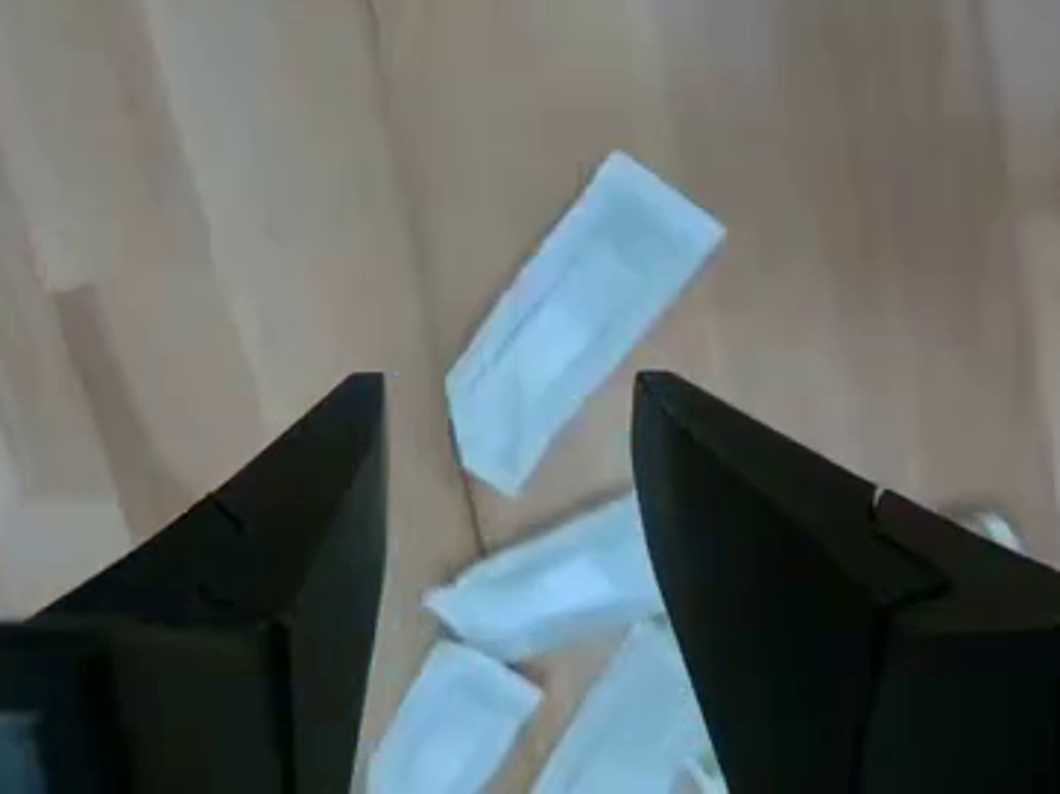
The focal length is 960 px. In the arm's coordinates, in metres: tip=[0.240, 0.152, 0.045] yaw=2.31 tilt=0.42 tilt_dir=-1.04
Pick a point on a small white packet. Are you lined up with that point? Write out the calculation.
Small white packet: at (610, 268)
Where the gripper would land: (635, 305)
Offset right in the image ≈ -0.004 m
Offset up in the image ≈ 0.006 m
Image right, in the arm's axes = (cos(yaw), sin(yaw)) = (cos(2.31), sin(2.31)) = (-0.674, 0.739)
Image up, in the arm's axes = (-sin(yaw), cos(yaw)) = (-0.739, -0.674)
Move = offset right × image right + offset up × image up = -0.004 × (-0.674, 0.739) + 0.006 × (-0.739, -0.674) = (-0.002, -0.007) m
Target = tip + move = (0.240, 0.152) + (-0.002, -0.007) = (0.238, 0.145) m
Length of the move = √((-0.002)² + (-0.007)²) = 0.007 m
Lined up (within 0.02 m)? 0.007 < 0.02, so yes
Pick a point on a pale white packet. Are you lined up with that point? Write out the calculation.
Pale white packet: at (467, 704)
Where the gripper would land: (635, 305)
Offset right in the image ≈ -0.027 m
Offset up in the image ≈ -0.086 m
Image right, in the arm's axes = (cos(yaw), sin(yaw)) = (cos(2.31), sin(2.31)) = (-0.674, 0.739)
Image up, in the arm's axes = (-sin(yaw), cos(yaw)) = (-0.739, -0.674)
Move = offset right × image right + offset up × image up = -0.027 × (-0.674, 0.739) + (-0.086) × (-0.739, -0.674) = (0.082, 0.038) m
Target = tip + move = (0.240, 0.152) + (0.082, 0.038) = (0.322, 0.190) m
Length of the move = √(0.082² + 0.038²) = 0.090 m
Lined up (within 0.02 m)? 0.090 ≥ 0.02, so no
